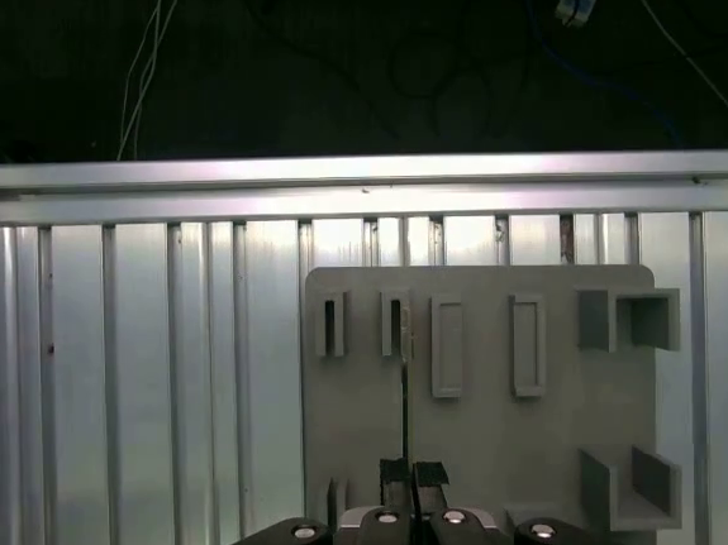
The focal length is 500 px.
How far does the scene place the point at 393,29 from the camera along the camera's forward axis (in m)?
1.15

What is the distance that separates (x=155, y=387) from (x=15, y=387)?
0.281ft

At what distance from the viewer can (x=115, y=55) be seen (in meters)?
1.17

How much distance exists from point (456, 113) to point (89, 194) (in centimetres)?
95.9

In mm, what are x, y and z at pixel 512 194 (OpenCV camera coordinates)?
(91, -48, 306)

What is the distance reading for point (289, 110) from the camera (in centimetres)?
114.4

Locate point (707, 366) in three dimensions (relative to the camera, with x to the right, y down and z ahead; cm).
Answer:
(21.0, 5.7, 29.7)

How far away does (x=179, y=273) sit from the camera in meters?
0.31

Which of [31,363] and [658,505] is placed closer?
[658,505]

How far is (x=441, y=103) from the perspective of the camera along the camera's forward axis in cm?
113.8

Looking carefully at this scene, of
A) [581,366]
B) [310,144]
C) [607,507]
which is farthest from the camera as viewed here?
[310,144]

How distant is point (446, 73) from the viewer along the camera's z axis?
1141 millimetres

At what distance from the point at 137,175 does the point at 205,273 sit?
0.07 metres

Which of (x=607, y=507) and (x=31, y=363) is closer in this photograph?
(x=607, y=507)

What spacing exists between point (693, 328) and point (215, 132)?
3.486 ft

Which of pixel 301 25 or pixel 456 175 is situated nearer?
pixel 456 175

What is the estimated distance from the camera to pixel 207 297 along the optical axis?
1.008ft

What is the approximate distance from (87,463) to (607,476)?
300 millimetres

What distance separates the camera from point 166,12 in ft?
3.83

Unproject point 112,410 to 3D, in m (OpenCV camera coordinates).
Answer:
(-0.153, 0.084, 0.305)

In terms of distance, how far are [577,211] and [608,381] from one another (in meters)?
0.10

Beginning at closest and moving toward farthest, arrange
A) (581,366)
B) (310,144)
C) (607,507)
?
(607,507) < (581,366) < (310,144)

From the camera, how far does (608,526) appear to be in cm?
25.2
